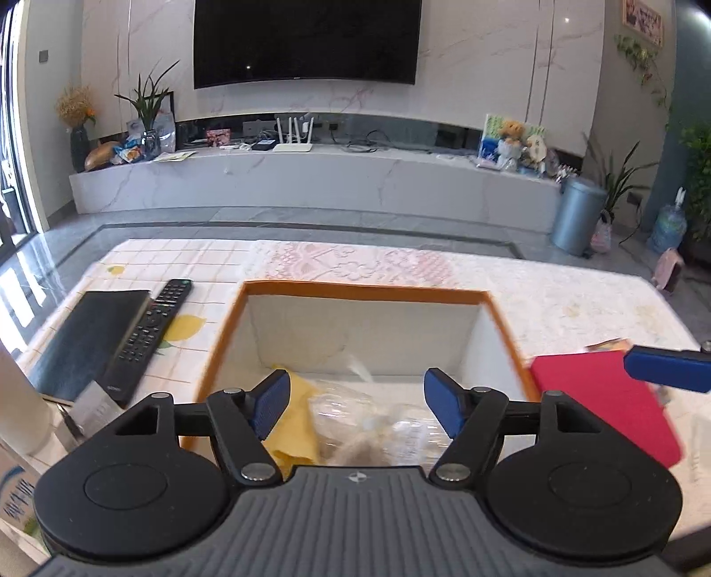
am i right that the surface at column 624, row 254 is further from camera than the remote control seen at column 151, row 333 yes
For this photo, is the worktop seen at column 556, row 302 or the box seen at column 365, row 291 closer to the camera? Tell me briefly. The closer one is the box.
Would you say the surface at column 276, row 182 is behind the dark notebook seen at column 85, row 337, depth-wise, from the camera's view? yes
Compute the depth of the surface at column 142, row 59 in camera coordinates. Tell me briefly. About 51.0 in.
